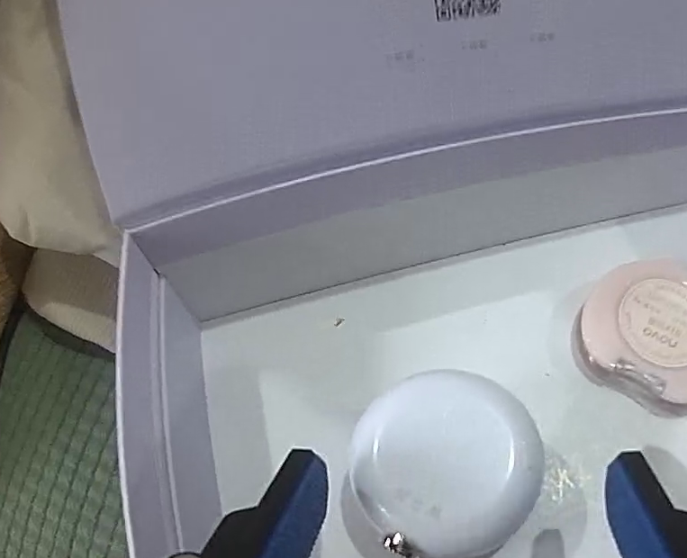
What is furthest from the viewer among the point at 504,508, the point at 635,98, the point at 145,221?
the point at 145,221

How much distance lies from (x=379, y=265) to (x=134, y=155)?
10.0cm

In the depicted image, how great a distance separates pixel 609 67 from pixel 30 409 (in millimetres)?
268

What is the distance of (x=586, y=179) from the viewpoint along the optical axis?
0.182m

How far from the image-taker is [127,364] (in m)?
0.161

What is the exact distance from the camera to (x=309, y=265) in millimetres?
208

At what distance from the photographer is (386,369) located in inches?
7.91

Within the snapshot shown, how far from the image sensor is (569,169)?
17.7cm

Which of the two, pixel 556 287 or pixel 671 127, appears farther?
pixel 556 287

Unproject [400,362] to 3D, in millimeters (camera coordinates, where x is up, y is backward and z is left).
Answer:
(-31, -202, -21)

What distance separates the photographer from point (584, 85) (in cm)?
15.3

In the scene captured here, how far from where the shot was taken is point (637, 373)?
0.160 metres

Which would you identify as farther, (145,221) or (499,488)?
(145,221)

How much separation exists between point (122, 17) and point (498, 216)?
149mm

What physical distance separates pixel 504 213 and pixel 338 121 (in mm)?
71

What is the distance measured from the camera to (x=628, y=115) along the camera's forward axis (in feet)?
0.510

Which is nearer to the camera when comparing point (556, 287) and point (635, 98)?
point (635, 98)

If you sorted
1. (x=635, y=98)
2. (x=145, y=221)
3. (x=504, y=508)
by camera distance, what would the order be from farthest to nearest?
(x=145, y=221), (x=635, y=98), (x=504, y=508)

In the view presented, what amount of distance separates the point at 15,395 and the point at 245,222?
0.147m

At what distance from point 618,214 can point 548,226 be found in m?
0.032

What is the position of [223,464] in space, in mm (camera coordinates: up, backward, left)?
(-65, -189, 45)

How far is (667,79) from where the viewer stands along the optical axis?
0.147 metres

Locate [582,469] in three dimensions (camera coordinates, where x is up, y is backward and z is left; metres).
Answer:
(-0.065, -0.167, -0.079)
